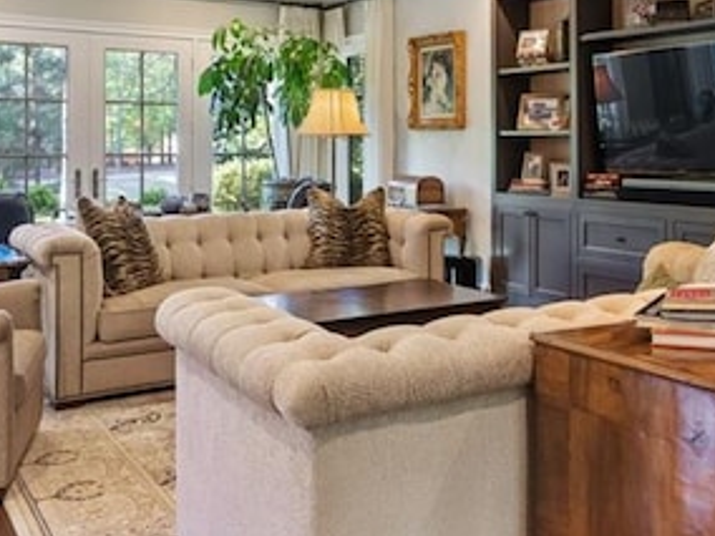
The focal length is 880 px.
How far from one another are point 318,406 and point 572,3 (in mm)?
4473

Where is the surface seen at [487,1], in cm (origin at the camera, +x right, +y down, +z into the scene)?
(97, -199, 635)

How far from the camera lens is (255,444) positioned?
212cm

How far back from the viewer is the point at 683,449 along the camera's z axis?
5.32 feet

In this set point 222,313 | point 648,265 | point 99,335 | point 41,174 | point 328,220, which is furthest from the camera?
point 41,174

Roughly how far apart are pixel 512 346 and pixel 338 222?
11.0 ft

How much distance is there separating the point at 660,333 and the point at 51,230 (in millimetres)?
3398

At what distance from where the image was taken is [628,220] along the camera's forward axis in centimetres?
523

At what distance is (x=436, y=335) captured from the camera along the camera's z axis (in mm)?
2041

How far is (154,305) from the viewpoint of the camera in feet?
14.7

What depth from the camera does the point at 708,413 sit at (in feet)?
5.10

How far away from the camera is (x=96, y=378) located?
174 inches

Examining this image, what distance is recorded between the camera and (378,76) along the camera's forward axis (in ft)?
24.5

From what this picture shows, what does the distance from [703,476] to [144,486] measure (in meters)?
2.28

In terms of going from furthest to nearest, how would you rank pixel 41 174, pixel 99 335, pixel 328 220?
pixel 41 174
pixel 328 220
pixel 99 335

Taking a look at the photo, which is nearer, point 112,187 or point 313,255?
point 313,255

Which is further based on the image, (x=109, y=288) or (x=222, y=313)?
(x=109, y=288)

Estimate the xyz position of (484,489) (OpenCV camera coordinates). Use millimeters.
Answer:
(296, 501, 2062)

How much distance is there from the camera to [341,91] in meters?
6.07

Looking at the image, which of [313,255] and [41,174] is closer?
[313,255]

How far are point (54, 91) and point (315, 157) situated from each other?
2.30 meters

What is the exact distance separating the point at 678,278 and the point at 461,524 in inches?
57.5

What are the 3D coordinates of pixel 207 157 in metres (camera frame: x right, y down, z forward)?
(-1.32, -1.00, 7.97)
